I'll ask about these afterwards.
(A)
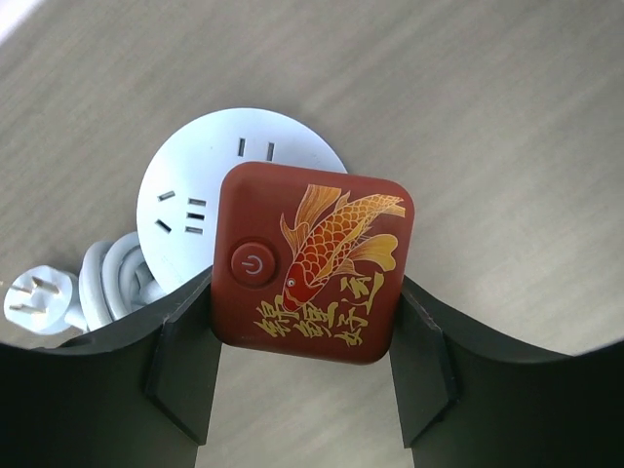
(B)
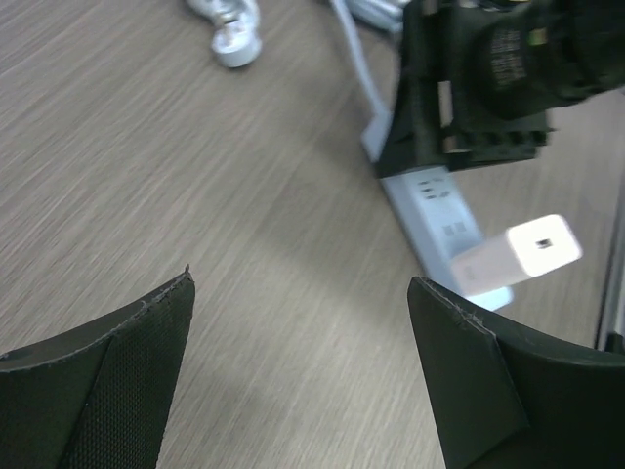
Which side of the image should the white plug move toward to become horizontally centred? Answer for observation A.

right

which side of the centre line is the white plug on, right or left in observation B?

right

